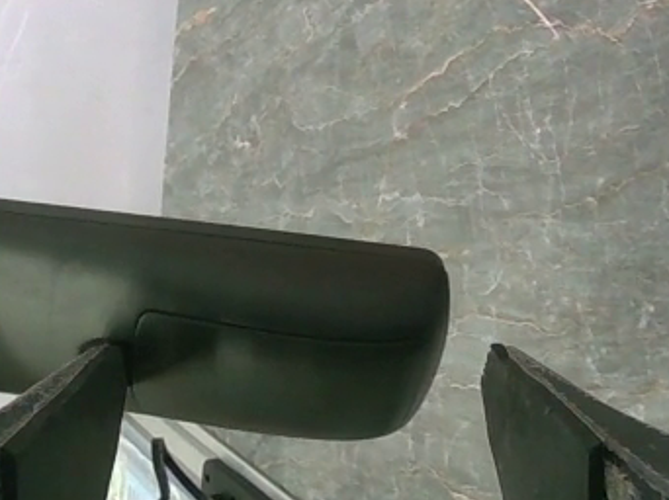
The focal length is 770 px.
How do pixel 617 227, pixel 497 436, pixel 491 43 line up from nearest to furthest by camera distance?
pixel 497 436
pixel 617 227
pixel 491 43

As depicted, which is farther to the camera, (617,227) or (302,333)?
(617,227)

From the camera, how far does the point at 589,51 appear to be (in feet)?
1.083

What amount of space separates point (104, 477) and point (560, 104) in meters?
0.272

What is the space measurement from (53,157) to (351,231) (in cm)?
34.2

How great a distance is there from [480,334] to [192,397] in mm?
249

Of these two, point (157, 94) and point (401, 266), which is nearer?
point (401, 266)

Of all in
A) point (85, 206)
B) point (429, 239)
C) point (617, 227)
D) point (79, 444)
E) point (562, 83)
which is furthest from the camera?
point (85, 206)

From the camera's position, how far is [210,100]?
601mm

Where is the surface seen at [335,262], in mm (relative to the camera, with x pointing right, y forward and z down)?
(0, 148, 3)

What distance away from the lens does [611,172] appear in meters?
0.321

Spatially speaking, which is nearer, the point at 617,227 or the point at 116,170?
the point at 617,227

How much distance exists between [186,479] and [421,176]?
31.6 centimetres

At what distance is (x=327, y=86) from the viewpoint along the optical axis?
478 mm

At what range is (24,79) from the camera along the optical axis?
647 mm

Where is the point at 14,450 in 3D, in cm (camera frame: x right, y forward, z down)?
(-4.1, 9.5, 2.5)

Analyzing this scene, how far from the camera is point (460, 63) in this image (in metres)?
0.390

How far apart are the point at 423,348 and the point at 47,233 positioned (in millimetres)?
75

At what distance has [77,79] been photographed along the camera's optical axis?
2.200ft

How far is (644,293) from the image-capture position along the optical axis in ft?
1.010

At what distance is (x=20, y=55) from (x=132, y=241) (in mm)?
569

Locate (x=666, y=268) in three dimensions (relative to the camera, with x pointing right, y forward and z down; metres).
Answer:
(0.129, 0.301, 0.007)

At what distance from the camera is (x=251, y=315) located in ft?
0.467
